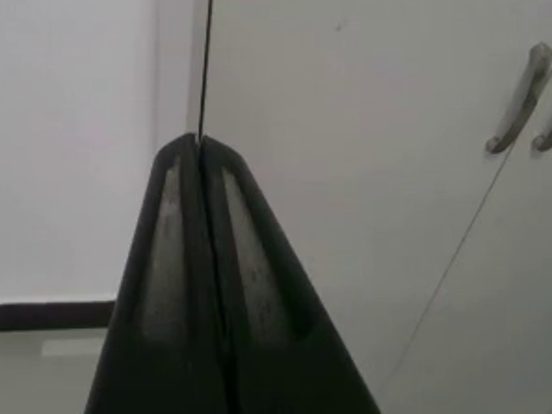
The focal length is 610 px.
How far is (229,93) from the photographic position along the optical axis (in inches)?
17.03

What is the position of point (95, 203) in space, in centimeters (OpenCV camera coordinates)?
(-26.9, -0.5, 87.0)

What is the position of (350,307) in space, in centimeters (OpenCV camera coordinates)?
(7.4, 10.5, 67.0)

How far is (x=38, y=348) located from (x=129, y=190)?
0.369 meters

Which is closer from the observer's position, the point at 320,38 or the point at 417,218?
the point at 320,38

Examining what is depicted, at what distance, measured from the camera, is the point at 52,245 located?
0.912 m

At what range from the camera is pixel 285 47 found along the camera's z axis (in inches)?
16.50

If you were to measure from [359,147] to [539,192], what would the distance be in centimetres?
19.6

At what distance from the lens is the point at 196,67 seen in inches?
16.06

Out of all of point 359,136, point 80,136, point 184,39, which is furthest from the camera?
point 80,136

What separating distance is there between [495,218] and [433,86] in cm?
18.6

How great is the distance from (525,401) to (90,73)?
29.15 inches

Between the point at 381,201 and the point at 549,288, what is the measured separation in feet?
0.887

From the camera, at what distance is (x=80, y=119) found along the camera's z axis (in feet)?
2.507

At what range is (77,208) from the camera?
0.870 m

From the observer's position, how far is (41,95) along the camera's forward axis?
72.7 cm

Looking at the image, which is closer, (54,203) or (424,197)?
(424,197)

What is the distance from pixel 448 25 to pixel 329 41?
8.4cm

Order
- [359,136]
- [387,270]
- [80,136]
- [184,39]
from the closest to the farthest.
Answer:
1. [184,39]
2. [359,136]
3. [387,270]
4. [80,136]

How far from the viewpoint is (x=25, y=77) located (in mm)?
704

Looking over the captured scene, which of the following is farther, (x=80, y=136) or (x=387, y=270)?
(x=80, y=136)

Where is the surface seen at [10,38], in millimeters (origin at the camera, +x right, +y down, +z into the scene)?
(-315, -203, 668)

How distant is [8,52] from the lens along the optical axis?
26.74 inches
